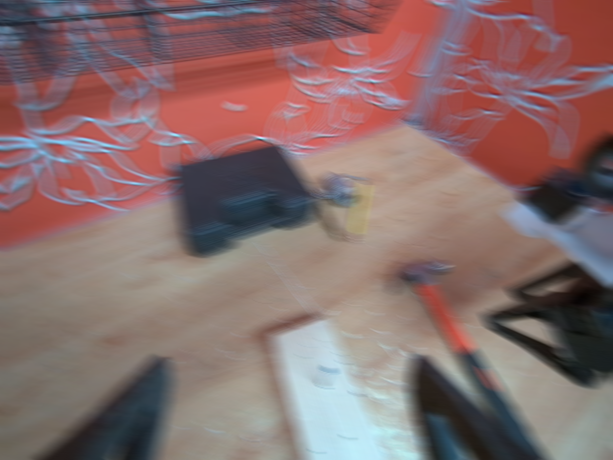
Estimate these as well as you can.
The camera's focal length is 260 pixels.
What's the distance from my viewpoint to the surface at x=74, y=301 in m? 0.377
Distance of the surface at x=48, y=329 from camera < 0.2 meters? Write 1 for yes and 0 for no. 0
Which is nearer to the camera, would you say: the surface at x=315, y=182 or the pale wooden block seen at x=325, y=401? pale wooden block seen at x=325, y=401
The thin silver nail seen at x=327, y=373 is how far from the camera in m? 0.266
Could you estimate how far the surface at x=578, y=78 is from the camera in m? 0.535
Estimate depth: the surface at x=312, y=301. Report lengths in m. 0.410
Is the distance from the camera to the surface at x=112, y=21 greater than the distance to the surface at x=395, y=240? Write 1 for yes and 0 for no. 0
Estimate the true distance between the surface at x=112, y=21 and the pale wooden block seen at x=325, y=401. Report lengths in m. 0.519
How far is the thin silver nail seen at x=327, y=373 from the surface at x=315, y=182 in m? 0.400
